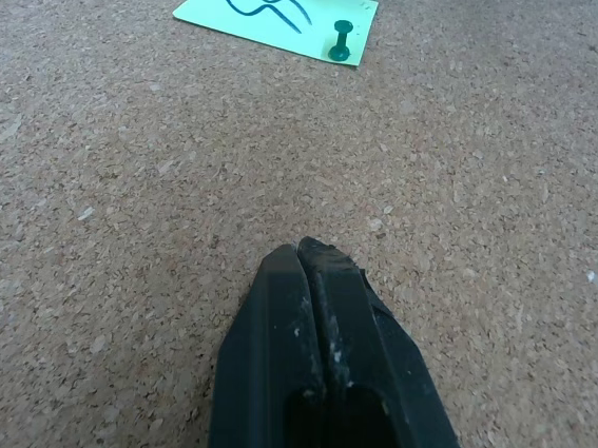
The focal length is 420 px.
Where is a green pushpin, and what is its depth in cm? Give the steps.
Pixel: (340, 53)
Edges: (338, 60), (343, 20)
Size in the image = sqrt((343 - 338)**2 + (60 - 20)**2) = 40 px
True size ~ 1.4 cm
Depth = focal length * true size / size in the image = 420 * 1.4 / 40 = 14.7 cm
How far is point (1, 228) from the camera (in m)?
0.105
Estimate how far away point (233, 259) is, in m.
0.105
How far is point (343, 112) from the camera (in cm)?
14.0
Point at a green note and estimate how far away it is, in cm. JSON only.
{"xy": [292, 16], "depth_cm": 17.2}
